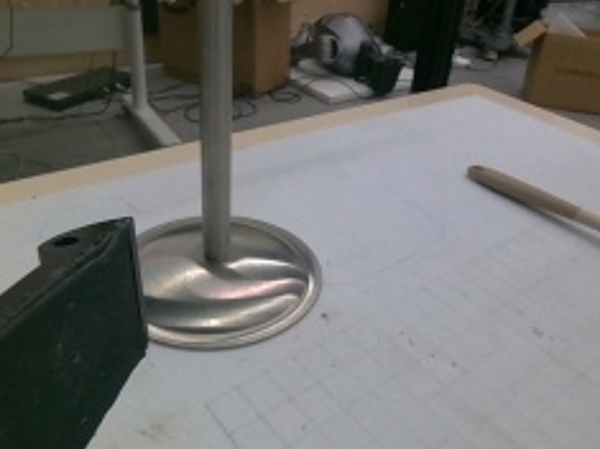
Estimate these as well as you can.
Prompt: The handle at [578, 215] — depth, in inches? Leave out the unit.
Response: 18.8

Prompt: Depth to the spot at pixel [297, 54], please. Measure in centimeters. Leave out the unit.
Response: 261.5

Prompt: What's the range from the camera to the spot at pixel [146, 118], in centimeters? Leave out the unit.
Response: 207.4

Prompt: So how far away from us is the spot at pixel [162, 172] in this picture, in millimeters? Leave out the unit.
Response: 525

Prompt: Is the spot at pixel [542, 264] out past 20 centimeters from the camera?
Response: yep

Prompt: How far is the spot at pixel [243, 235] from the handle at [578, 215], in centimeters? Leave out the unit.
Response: 29.7

